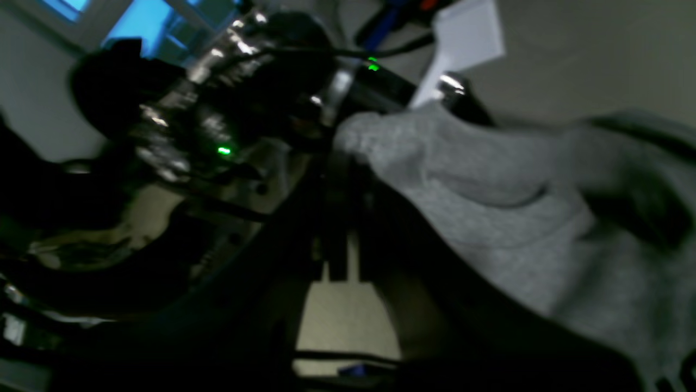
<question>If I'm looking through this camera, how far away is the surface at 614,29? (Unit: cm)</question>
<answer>24.8 centimetres.</answer>
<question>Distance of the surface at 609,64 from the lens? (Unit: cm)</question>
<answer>23.9 centimetres.</answer>
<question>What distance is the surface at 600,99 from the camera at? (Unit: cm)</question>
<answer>23.2 centimetres.</answer>
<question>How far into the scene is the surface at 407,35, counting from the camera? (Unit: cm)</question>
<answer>41.2 centimetres.</answer>
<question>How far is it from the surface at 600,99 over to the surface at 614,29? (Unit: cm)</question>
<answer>7.3 centimetres.</answer>
